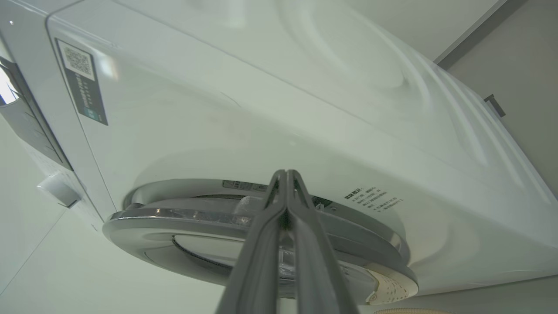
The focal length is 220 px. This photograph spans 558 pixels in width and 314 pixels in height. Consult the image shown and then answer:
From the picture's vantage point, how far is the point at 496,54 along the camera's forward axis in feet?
1.711

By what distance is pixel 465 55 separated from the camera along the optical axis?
539mm

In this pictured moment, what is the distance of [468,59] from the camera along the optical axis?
21.44 inches

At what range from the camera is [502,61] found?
0.532 metres

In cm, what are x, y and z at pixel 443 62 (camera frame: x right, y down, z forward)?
(44.4, -25.2, 56.5)

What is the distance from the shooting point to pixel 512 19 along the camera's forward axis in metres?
0.456

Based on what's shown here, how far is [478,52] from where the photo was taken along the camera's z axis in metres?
0.528

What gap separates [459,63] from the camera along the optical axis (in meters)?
0.556

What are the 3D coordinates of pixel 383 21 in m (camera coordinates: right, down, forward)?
(0.258, -0.330, 0.517)

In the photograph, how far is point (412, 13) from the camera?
49.2cm

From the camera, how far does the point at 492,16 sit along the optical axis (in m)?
0.463
